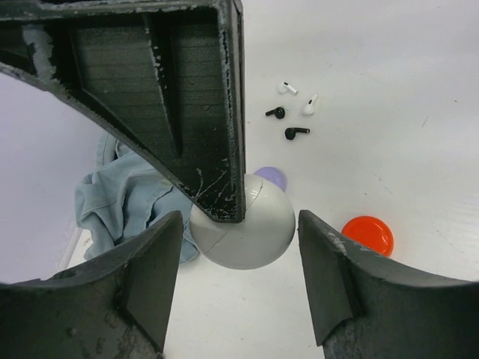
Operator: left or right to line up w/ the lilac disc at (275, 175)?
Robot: The lilac disc at (275, 175) lies to the gripper's right.
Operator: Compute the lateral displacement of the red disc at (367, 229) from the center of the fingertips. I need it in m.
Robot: The lateral offset of the red disc at (367, 229) from the gripper fingertips is 0.122m to the right.
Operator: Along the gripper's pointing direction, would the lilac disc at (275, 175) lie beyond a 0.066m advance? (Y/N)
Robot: Y
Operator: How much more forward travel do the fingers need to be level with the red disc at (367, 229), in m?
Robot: For the fingertips to be even with the red disc at (367, 229), the arm must advance 0.061m.
